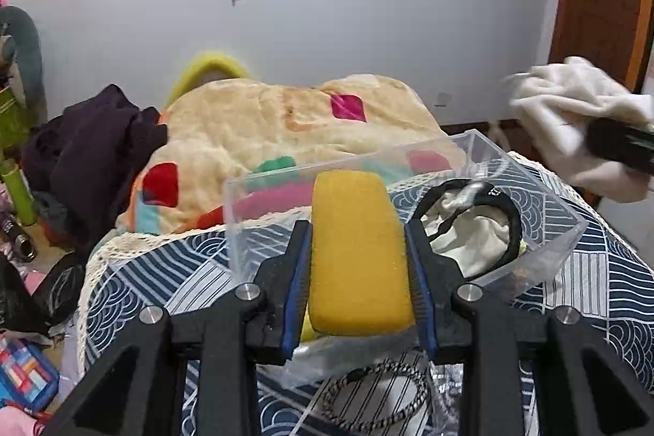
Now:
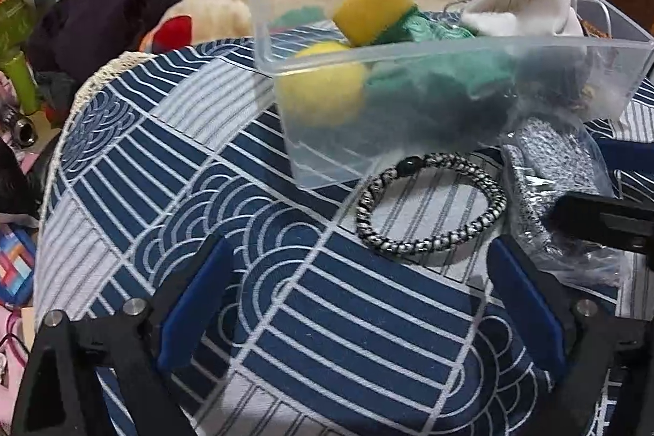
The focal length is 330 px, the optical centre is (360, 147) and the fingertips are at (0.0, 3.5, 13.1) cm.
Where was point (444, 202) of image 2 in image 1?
[384, 391]
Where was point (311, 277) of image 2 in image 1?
out of view
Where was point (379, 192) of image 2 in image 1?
[337, 389]
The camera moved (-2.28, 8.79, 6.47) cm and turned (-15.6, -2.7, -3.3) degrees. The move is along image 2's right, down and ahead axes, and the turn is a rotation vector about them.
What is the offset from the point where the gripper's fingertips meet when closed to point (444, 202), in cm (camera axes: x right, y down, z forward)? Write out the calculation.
In image 1: (384, 391)
Lens distortion: too large to triangulate
Depth ~ 15.3 cm
Right of the camera = (x - centre x) * depth / focal length = (444 - 360) * 15.3 / 330 = 3.9 cm
Down from the camera = (y - centre y) * depth / focal length = (202 - 147) * 15.3 / 330 = 2.5 cm
Offset = (right, down, depth) - fingertips = (3.9, 2.5, 15.3) - (0.0, 3.5, 13.1) = (3.9, -1.0, 2.2) cm
Between the fingers? no
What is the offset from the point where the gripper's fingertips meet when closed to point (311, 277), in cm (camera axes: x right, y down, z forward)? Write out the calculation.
In image 1: out of view, so can't triangulate
Depth ~ 12.6 cm
Right of the camera ~ -2.0 cm
Down from the camera ~ 5.3 cm
Offset = (right, down, depth) - fingertips = (-2.0, 5.3, 12.6) - (0.0, 3.5, 13.1) = (-2.0, 1.8, -0.5) cm
Between the fingers? maybe
